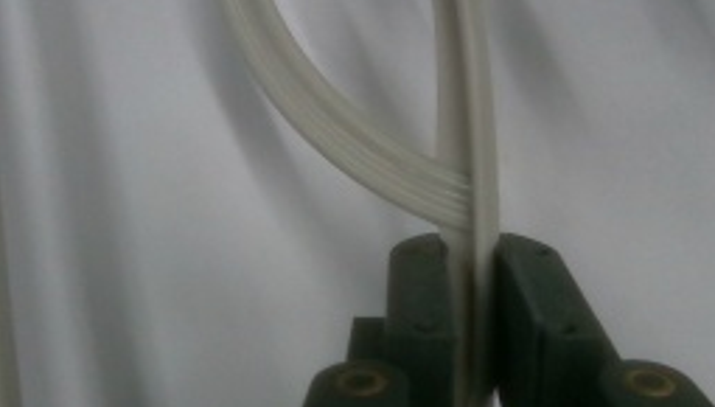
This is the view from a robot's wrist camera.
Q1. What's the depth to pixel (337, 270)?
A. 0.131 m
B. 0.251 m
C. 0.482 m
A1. A.

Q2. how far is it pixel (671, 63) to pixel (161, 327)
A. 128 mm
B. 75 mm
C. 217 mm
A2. A.

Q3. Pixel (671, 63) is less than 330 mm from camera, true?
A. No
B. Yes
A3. B.

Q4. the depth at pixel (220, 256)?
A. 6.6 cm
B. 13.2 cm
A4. B.

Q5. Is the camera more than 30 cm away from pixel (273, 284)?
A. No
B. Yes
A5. A.

